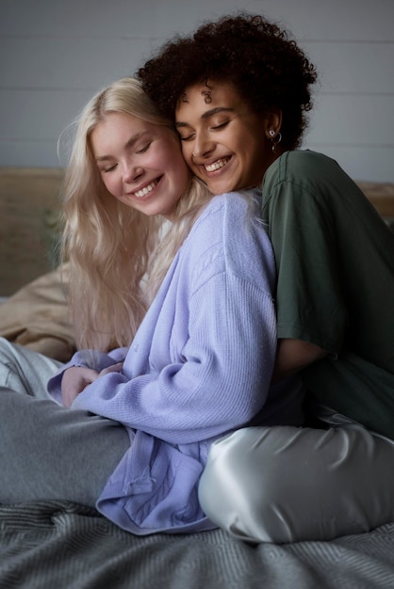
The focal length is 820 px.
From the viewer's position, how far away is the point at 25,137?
4559 mm

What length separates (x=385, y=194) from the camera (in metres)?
3.99

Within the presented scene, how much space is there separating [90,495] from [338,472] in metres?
0.45

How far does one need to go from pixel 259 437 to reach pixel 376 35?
321cm

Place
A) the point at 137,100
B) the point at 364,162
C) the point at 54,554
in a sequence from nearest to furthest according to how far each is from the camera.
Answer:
the point at 54,554
the point at 137,100
the point at 364,162

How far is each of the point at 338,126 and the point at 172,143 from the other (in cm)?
259

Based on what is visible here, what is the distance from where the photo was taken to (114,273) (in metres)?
2.19

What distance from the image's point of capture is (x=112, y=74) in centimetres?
442

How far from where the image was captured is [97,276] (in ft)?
7.13

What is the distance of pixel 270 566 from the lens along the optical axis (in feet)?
4.26

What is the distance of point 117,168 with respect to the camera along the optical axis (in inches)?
77.2

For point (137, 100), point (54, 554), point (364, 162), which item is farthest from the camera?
point (364, 162)

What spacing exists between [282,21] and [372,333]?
9.54ft

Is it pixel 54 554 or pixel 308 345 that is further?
pixel 308 345

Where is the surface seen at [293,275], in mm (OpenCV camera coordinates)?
(176, -35, 1493)

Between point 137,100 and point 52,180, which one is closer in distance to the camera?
point 137,100

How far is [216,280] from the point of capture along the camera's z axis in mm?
1488

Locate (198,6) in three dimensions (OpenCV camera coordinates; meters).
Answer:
(0.01, -1.49, 4.25)

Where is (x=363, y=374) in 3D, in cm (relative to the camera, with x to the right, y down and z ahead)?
(32, 16, 160)

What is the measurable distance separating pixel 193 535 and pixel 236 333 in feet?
1.24

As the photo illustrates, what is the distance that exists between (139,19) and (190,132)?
2.69m

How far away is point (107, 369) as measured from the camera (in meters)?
1.92

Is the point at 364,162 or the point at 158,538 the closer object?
the point at 158,538
